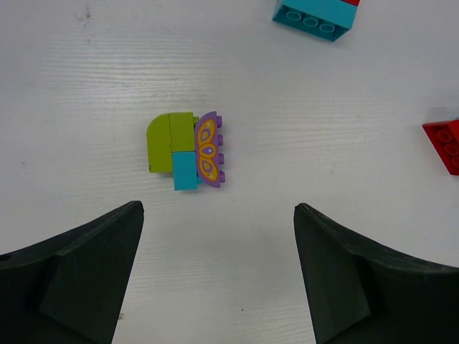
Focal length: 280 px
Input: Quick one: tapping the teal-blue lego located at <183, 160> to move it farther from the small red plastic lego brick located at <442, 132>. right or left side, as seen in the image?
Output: right
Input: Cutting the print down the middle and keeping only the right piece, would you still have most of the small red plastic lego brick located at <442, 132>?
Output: yes
